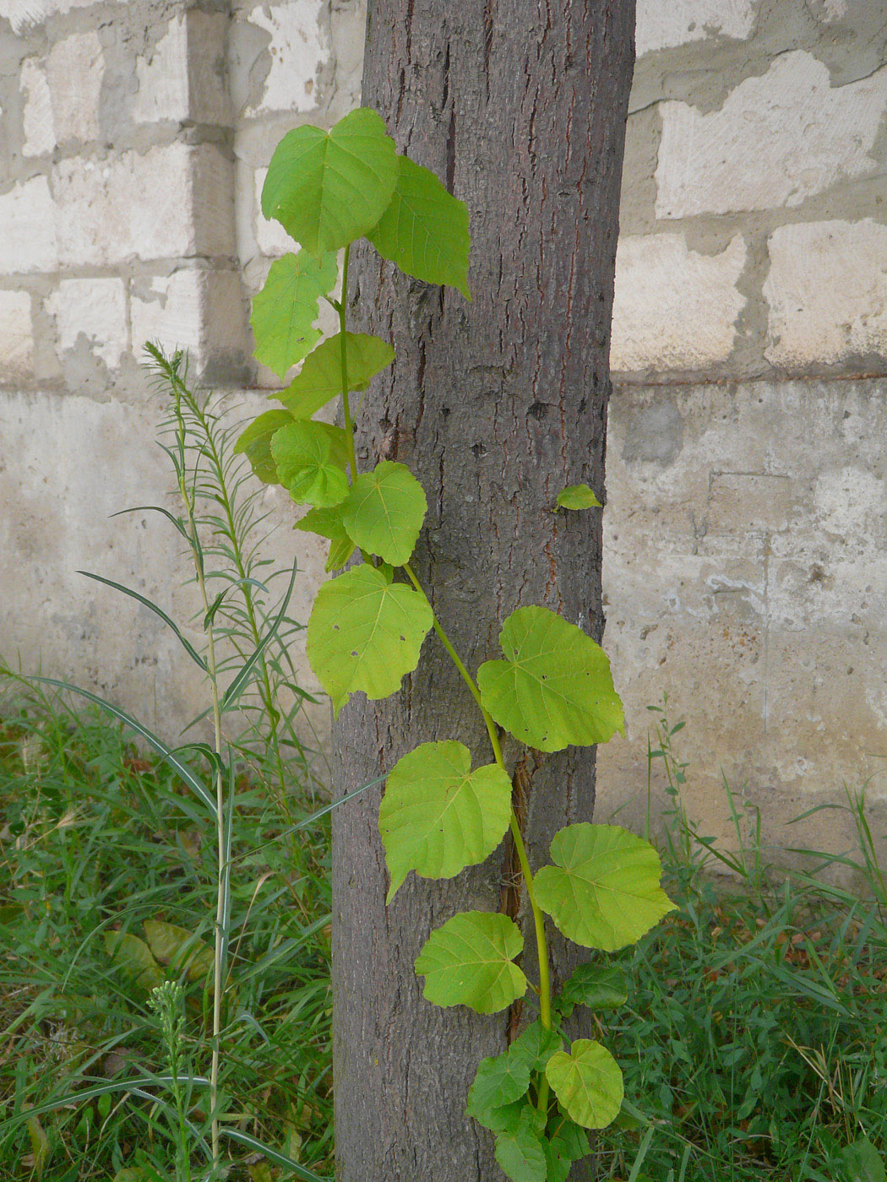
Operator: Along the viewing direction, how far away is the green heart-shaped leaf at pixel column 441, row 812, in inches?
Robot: From the lens, the green heart-shaped leaf at pixel column 441, row 812 is about 28.9 inches away.
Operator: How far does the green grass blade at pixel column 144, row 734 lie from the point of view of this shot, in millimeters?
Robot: The estimated depth of the green grass blade at pixel column 144, row 734 from the camera is 837 millimeters.
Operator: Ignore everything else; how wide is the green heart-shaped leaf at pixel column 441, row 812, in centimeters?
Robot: The width across the green heart-shaped leaf at pixel column 441, row 812 works out to 7.7 centimeters.
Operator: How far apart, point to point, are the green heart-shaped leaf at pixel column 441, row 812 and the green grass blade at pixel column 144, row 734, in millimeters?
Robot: The green grass blade at pixel column 144, row 734 lies at a distance from the green heart-shaped leaf at pixel column 441, row 812 of about 232 millimeters.
